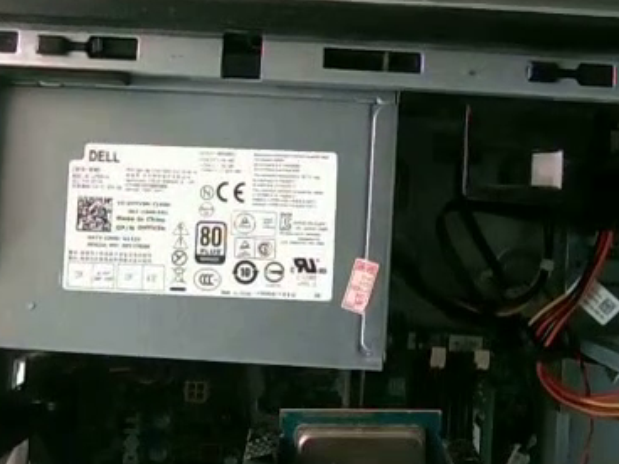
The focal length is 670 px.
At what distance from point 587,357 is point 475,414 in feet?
0.197

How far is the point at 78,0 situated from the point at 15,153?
48mm

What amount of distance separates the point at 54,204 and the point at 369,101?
9.6 centimetres

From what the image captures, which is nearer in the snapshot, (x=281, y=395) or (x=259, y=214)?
(x=259, y=214)

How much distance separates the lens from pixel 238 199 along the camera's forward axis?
0.631ft

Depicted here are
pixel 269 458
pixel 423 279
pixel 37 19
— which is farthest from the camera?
pixel 423 279

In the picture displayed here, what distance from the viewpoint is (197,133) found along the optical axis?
19.2 centimetres

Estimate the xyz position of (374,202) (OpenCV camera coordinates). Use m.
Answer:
(0.019, -0.009, 0.191)

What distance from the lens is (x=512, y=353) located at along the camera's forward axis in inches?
12.66

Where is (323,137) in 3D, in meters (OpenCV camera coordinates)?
(0.004, -0.028, 0.191)

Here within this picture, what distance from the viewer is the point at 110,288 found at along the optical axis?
0.636 feet

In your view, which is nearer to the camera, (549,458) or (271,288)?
(271,288)

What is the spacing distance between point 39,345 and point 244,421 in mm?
160

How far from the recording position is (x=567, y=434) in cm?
34.1

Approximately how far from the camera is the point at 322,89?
18.9 cm

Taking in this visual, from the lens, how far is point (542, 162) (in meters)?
0.194

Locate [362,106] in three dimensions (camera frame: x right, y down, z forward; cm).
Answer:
(1.5, -3.6, 19.1)

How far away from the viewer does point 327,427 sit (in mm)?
155

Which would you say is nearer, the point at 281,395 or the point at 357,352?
the point at 357,352

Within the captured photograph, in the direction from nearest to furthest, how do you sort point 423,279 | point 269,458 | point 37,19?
point 269,458 → point 37,19 → point 423,279

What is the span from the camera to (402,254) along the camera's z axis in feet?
1.064

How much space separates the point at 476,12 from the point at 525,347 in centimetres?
17.5
